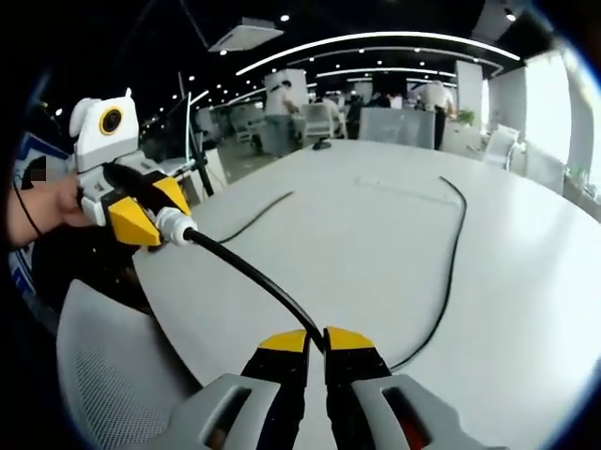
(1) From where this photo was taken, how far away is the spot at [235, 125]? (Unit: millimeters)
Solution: 4415 millimeters
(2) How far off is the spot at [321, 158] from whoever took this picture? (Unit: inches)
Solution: 31.9 inches
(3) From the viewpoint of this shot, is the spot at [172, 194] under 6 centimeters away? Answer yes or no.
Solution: no
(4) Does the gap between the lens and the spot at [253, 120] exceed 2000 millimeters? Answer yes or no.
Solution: yes
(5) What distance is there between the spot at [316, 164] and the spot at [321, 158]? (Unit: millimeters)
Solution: 82 millimeters
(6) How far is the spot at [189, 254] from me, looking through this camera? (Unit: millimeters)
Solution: 387 millimeters
